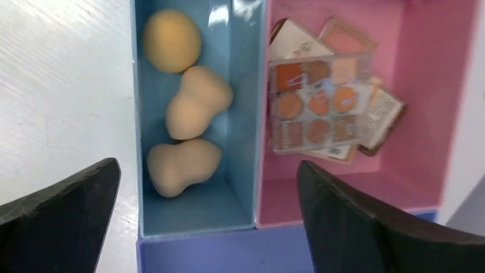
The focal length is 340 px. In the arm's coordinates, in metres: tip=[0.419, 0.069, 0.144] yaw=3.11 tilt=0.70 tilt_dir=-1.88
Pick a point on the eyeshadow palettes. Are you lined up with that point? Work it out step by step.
Eyeshadow palettes: pixel (318, 102)
Going straight down, the gripper lands at: (183, 129)
Offset right in the picture ≈ 0.092 m
Offset up in the picture ≈ 0.018 m
Picture right, in the arm's axes = (cos(yaw), sin(yaw)) = (cos(3.11), sin(3.11)) = (-1.000, 0.032)
Picture up, in the arm's axes = (-sin(yaw), cos(yaw)) = (-0.032, -1.000)
Move = offset right · picture right + offset up · picture up = 0.092 · (-1.000, 0.032) + 0.018 · (-0.032, -1.000) = (-0.093, -0.015) m
Goal = tip + move = (0.419, 0.069) + (-0.093, -0.015) = (0.326, 0.054) m
Length of the move = √((-0.093)² + (-0.015)²) = 0.094 m
Lined up (within 0.02 m)? 0.094 ≥ 0.02, so no
